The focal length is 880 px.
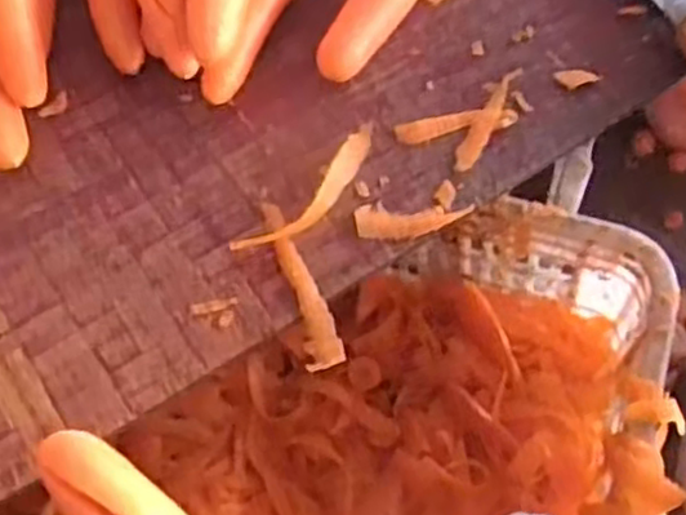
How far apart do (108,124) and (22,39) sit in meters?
0.064

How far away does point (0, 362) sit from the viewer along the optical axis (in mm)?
468

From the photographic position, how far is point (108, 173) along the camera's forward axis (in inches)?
20.29

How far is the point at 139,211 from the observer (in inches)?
19.81

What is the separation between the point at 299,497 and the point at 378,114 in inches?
11.00

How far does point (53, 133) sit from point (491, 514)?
36.4 centimetres

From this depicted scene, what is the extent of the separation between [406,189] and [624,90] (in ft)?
0.465

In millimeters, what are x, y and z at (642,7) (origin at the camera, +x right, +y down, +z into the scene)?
(185, -153, 532)

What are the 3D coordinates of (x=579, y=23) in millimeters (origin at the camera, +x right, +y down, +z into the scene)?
(147, -144, 538)

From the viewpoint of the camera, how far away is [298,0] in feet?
1.822

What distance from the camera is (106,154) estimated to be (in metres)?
0.522

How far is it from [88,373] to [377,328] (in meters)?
0.268

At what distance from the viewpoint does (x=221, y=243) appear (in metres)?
0.490

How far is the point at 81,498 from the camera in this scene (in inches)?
15.14

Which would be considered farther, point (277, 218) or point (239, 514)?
point (239, 514)

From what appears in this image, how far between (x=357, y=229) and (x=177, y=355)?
0.386 feet

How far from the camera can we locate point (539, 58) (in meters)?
0.529

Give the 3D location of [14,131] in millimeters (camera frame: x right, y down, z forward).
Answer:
(-183, -70, 512)

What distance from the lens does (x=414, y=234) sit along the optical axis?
1.575 ft
